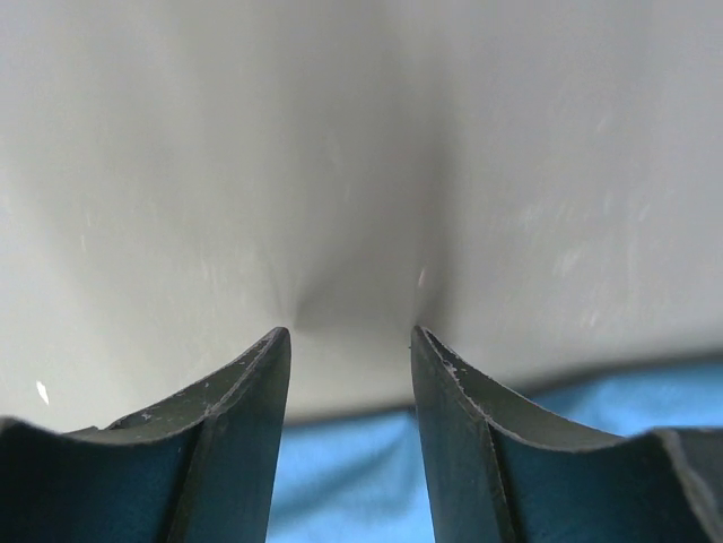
### What's the camera's distance to the spot at pixel column 181, row 122?
A) 62 millimeters
B) 130 millimeters
B) 130 millimeters

### how far between the spot at pixel column 36, row 441 and the spot at pixel column 181, row 122
A) 115 millimeters
B) 53 millimeters
C) 24 millimeters
D) 249 millimeters
A) 115 millimeters

### What's the range from the camera to the spot at pixel column 36, row 441?
A) 35 millimeters
B) 62 millimeters
A) 35 millimeters

